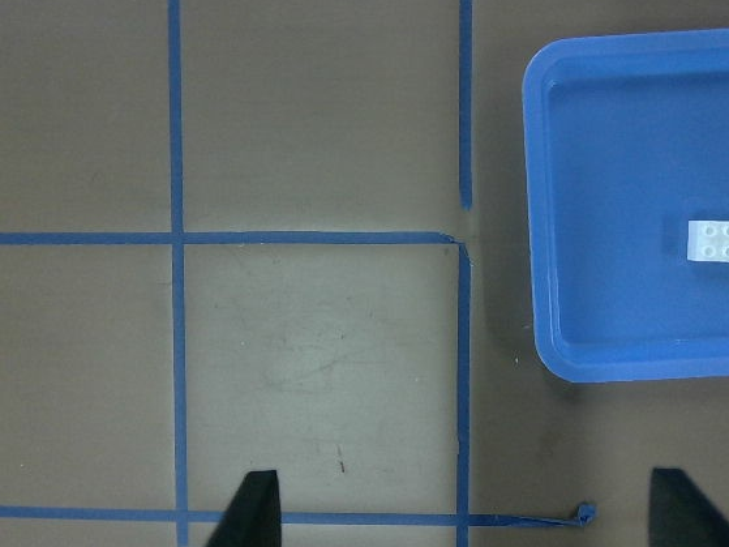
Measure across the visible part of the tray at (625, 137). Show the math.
Real size ≈ 26.5 cm
Opposite edges: (676, 32), (693, 378)
Size in pixels = sqrt((693 - 676)^2 + (378 - 32)^2) = 346 px
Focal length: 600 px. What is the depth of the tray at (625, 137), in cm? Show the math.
Depth = focal length * real size / size in pixels = 600 * 26.5 / 346 = 46.0 cm
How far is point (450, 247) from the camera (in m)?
0.50
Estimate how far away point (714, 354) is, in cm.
48.0
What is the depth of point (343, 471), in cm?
51.5
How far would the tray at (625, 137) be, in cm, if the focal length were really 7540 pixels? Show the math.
Depth = focal length * real size / size in pixels = 7540 * 26.5 / 346 = 577.5 cm
